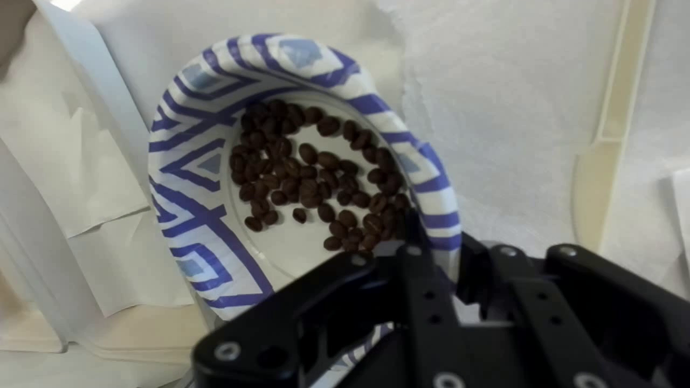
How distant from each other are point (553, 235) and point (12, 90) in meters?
0.351

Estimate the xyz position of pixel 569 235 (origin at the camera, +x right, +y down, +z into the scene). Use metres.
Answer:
(0.110, 0.020, 0.198)

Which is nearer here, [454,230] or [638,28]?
[454,230]

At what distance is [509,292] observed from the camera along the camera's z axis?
100 mm

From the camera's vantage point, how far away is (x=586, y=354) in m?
0.075

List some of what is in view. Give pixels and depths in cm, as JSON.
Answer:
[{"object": "bowl", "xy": [189, 161], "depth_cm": 19.1}, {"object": "lunch pack", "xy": [157, 326], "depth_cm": 30.2}, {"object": "pale flat strip", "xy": [619, 108], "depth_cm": 17.0}, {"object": "dark brown beans", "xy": [313, 184], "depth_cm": 19.3}]

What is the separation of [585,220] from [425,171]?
0.112 meters

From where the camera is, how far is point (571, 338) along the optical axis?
0.263 feet

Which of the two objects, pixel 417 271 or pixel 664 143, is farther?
pixel 664 143

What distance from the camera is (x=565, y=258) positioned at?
4.73 inches

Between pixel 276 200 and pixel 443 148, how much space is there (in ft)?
0.293

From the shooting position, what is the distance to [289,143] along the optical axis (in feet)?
0.624

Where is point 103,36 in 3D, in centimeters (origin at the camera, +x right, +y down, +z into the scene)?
(-14.7, -9.6, 23.8)

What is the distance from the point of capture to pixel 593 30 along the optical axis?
0.532ft

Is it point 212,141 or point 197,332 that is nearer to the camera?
point 212,141

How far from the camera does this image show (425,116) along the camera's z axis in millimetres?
197

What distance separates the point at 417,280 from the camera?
105mm

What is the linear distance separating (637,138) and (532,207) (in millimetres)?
52
